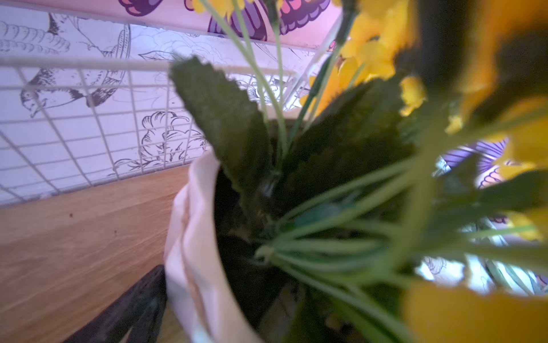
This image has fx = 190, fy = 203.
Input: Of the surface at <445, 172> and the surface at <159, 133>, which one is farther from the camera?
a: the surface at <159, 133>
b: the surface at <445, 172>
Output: a
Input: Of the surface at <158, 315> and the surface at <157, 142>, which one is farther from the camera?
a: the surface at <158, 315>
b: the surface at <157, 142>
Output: b
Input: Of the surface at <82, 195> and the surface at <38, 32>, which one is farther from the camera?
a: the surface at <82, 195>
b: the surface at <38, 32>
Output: b
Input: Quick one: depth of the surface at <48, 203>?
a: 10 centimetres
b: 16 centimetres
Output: a
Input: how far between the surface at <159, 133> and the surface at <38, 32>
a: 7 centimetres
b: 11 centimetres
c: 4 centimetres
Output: b
